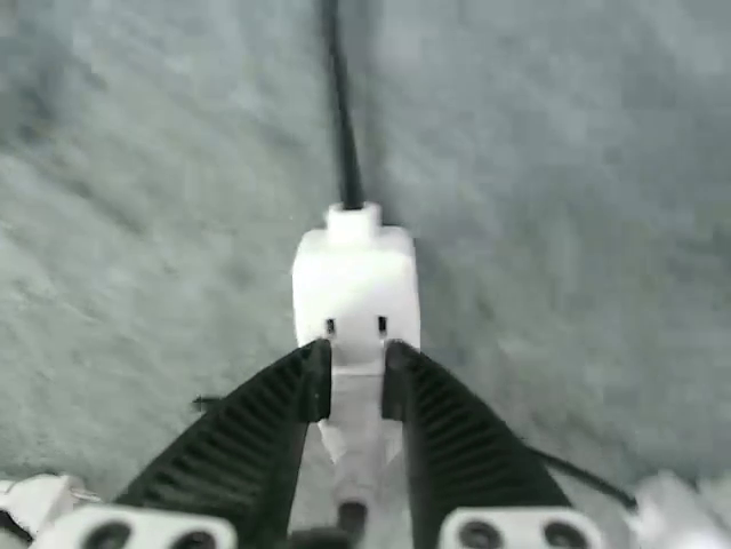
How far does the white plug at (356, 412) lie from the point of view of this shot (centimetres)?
13.6 cm
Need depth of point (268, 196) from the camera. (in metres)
0.132 m
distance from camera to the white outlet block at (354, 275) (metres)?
0.120 m
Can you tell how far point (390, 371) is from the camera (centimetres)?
12.2 cm
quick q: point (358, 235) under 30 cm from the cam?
yes
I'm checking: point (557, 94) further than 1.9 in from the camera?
yes
